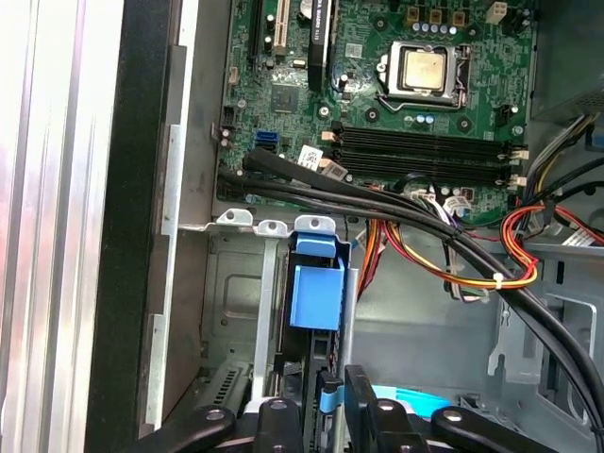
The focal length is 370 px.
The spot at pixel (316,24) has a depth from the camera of 0.23 m.
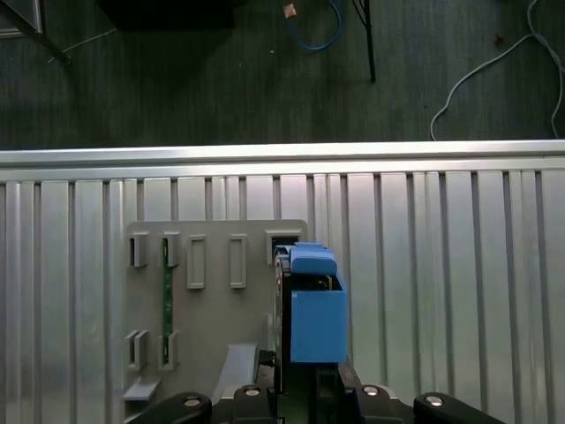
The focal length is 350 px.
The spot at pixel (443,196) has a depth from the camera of 0.42 m.
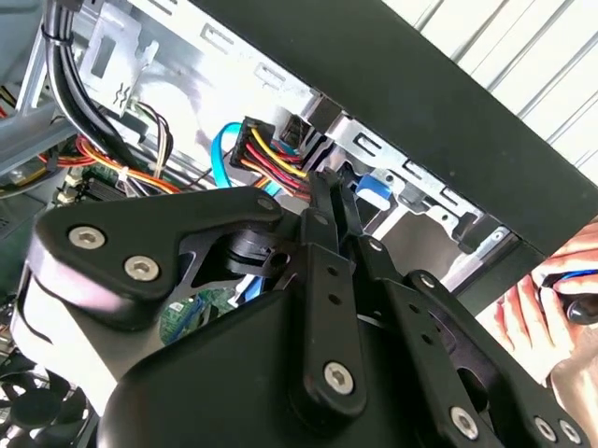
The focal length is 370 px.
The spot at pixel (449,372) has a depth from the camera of 0.08 m.
